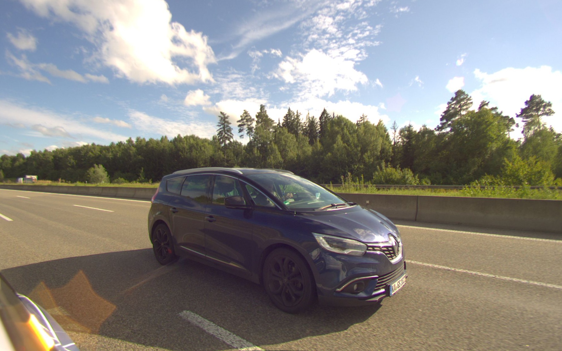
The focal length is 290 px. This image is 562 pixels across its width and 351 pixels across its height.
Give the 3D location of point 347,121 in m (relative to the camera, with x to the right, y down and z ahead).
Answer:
(16.05, -11.78, 66.61)

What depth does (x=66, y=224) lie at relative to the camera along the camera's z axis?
385 inches

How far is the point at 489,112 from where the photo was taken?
49740 mm

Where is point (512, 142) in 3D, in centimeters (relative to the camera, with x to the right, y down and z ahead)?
(3747, -495, 4646)

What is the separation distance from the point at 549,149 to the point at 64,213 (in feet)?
212

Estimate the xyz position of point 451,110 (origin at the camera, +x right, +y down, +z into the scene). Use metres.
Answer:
(34.18, -12.08, 56.96)

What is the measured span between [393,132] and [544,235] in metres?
59.6

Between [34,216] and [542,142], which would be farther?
[542,142]

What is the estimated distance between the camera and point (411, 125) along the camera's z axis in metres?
58.7

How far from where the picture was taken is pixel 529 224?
7.64m

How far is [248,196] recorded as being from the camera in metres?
5.99

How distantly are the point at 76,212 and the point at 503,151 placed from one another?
187 feet

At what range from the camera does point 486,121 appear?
47.7 meters

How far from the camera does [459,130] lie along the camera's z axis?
51.4 m

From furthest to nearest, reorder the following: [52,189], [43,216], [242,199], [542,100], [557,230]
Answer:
[542,100], [52,189], [43,216], [557,230], [242,199]

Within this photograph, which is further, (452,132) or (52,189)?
(452,132)

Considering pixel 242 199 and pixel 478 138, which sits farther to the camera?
pixel 478 138

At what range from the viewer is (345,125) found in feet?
219

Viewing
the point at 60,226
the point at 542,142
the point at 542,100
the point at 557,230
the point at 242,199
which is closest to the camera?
the point at 242,199

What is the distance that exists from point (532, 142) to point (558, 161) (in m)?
5.76

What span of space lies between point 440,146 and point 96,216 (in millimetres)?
55430

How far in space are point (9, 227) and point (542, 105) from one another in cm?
8110

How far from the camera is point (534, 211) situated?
7.69 metres
